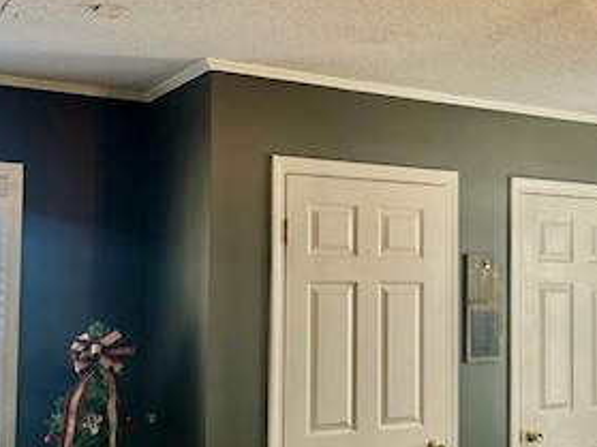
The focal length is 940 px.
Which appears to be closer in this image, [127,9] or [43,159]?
[127,9]

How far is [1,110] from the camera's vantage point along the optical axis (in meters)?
4.09

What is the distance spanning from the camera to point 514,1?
9.26 ft

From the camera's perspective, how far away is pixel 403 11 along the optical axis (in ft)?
9.81

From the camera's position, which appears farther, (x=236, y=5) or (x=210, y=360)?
(x=210, y=360)

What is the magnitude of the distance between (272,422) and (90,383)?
2.40 ft

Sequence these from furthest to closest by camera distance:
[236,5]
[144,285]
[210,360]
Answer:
[144,285] > [210,360] > [236,5]

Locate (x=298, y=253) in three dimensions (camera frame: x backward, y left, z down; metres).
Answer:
(-3.79, -0.01, 0.12)

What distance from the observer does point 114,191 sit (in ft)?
14.1

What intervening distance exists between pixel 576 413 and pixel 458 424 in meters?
0.70

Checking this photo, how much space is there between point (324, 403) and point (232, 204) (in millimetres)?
877

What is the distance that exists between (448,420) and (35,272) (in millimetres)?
1849

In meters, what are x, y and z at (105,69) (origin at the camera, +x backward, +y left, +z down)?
(-3.90, 0.75, -0.61)

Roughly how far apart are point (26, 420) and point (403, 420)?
1.55m

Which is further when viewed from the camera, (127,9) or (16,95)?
(16,95)

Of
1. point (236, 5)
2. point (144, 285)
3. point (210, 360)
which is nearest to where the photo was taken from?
point (236, 5)

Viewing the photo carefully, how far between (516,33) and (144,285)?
201 cm

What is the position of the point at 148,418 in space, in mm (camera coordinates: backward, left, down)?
(-4129, 628, 832)

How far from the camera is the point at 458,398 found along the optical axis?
408 centimetres

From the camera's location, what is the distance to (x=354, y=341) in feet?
12.7

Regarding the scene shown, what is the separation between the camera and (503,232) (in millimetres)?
4279

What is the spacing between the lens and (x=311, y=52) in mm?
3517

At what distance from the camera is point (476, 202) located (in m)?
4.22
